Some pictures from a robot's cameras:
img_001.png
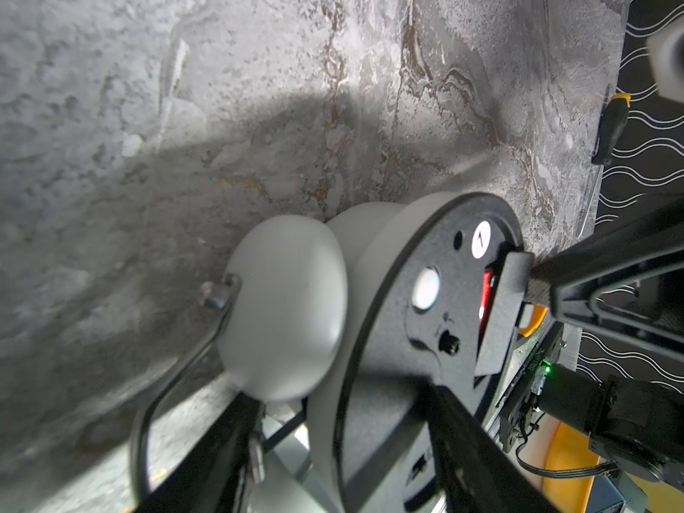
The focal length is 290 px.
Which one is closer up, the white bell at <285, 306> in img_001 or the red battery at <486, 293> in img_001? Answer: Going with the white bell.
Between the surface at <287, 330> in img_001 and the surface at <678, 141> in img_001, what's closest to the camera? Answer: The surface at <287, 330> in img_001 is the nearer one.
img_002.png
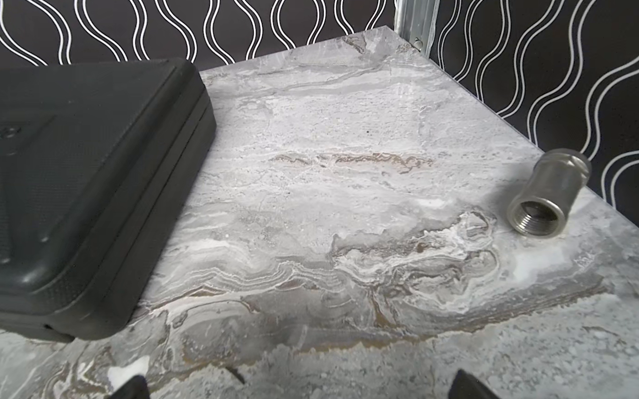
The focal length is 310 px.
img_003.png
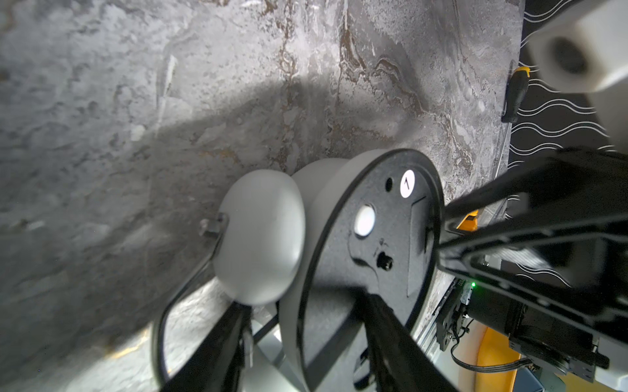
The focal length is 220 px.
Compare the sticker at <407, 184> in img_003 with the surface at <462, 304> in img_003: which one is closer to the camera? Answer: The sticker at <407, 184> in img_003 is in front.
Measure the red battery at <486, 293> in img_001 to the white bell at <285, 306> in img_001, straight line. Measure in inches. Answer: Around 3.3 inches.
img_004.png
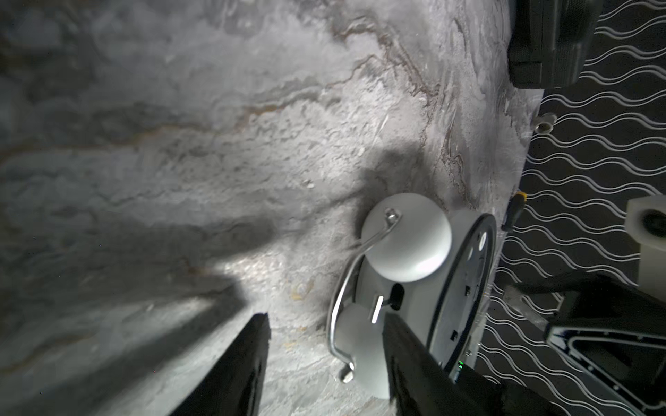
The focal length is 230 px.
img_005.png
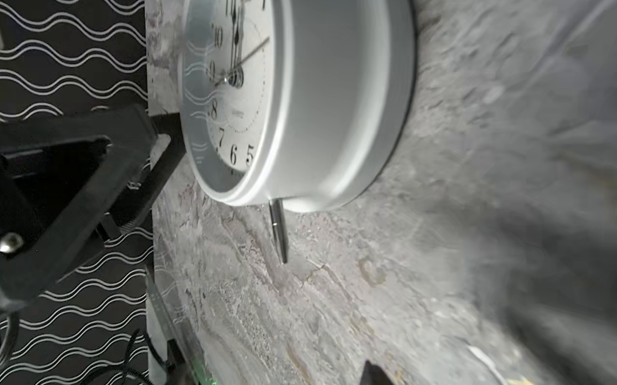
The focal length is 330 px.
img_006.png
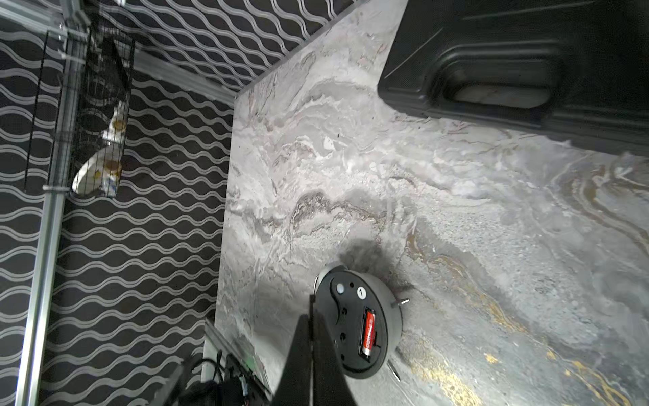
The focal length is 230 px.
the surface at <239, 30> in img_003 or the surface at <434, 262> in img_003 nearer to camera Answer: Closer: the surface at <239, 30> in img_003
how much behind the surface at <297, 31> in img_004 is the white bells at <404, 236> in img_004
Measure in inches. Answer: My estimate is 1.1 inches.
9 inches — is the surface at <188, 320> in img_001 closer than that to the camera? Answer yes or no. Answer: yes
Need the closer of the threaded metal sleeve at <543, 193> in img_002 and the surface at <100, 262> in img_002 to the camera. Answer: The surface at <100, 262> in img_002, by the look of it.
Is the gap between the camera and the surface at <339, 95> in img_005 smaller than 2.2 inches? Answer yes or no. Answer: no
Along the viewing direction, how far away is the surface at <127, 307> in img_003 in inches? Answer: Looks like 3.3 inches.
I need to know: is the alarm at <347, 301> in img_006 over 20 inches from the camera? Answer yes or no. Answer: no
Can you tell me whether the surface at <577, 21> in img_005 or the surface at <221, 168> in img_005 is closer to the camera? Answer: Closer: the surface at <577, 21> in img_005
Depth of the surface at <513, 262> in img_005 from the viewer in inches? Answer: The depth is 3.9 inches.
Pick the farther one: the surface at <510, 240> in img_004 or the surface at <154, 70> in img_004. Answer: The surface at <510, 240> in img_004 is further.
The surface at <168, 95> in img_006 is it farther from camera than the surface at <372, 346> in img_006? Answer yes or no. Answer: yes
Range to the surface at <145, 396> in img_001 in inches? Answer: It's roughly 3.5 inches from the lens.
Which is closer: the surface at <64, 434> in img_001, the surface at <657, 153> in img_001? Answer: The surface at <64, 434> in img_001, I think.
